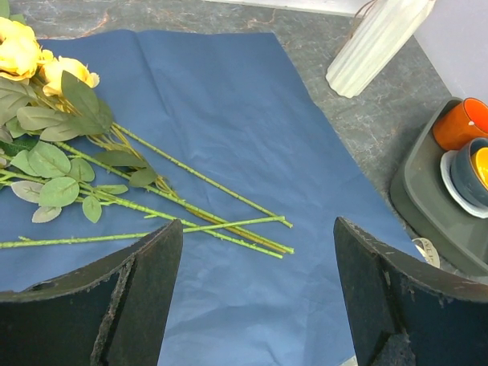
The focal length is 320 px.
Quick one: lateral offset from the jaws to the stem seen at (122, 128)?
Left 18.3 centimetres.
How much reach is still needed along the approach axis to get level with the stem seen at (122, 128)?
24.4 centimetres.
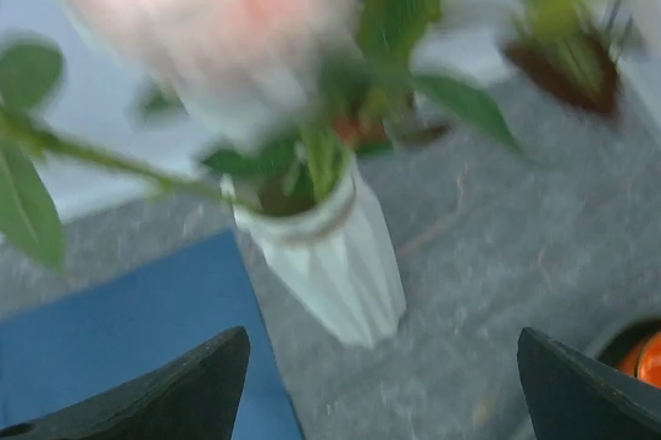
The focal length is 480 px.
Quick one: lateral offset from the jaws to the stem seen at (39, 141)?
Left 9.4 centimetres.
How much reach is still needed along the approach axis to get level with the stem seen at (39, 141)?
3.1 centimetres.
